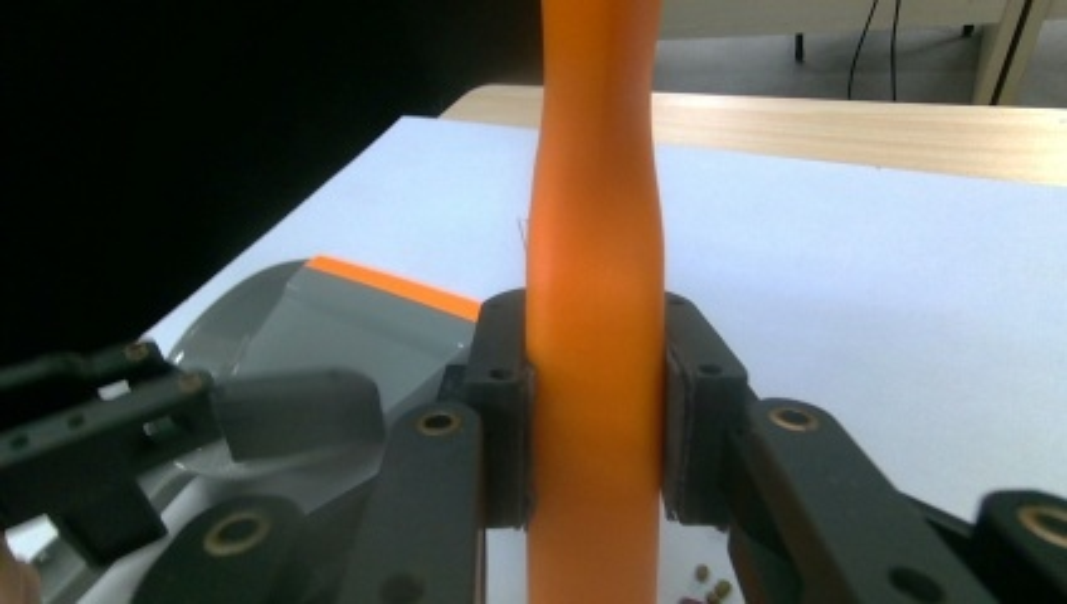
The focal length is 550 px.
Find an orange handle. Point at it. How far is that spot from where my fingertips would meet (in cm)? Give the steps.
Where the fingertips would meet: pixel (575, 332), depth ≈ 11.2 cm
Orange handle: pixel (595, 262), depth ≈ 8.1 cm
Forward = object depth - fingertip depth = 8.1 - 11.2 = -3.1 cm
Right of the fingertips ≈ 0.0 cm
Down from the fingertips ≈ -1.2 cm
Total distance = √(forward² + right² + down²) = √((-3.1)² + 0.0² + (-1.2)²) = 3.3 cm
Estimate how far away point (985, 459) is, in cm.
18.7
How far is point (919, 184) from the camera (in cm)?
27.9
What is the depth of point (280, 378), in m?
0.14
